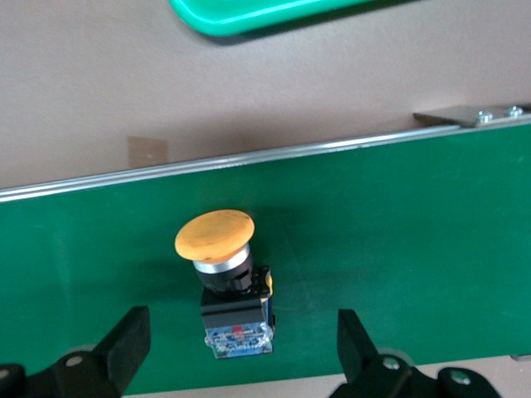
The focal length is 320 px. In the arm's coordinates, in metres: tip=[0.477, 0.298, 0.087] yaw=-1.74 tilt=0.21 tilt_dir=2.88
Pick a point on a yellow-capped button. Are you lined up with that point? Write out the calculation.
Yellow-capped button: at (226, 282)
Going straight down, the gripper lands at: (246, 317)
Offset right in the image ~ -0.008 m
Offset up in the image ~ 0.024 m
Image right, in the arm's axes = (cos(yaw), sin(yaw)) = (cos(-1.74), sin(-1.74)) = (-0.168, -0.986)
Image up, in the arm's axes = (-sin(yaw), cos(yaw)) = (0.986, -0.168)
Move = offset right * image right + offset up * image up = -0.008 * (-0.168, -0.986) + 0.024 * (0.986, -0.168) = (0.025, 0.004) m
New position = tip + move = (0.477, 0.298) + (0.025, 0.004) = (0.502, 0.302) m
Distance to move = sqrt(0.025**2 + 0.004**2) = 0.025 m
Lined up (within 0.02 m)? 0.025 >= 0.02, so no
